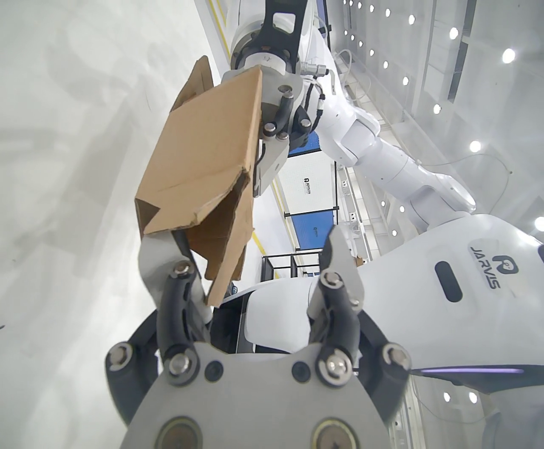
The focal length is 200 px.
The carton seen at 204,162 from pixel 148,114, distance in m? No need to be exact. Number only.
0.24
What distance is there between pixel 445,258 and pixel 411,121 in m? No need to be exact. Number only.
6.11
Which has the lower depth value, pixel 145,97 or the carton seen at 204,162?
carton seen at 204,162
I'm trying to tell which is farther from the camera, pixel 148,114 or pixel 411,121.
pixel 411,121
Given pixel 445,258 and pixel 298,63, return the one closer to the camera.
pixel 298,63
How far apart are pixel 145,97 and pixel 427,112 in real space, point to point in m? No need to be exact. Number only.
5.87
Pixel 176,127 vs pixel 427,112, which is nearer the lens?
pixel 176,127
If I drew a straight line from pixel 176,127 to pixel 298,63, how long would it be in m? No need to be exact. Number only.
0.15
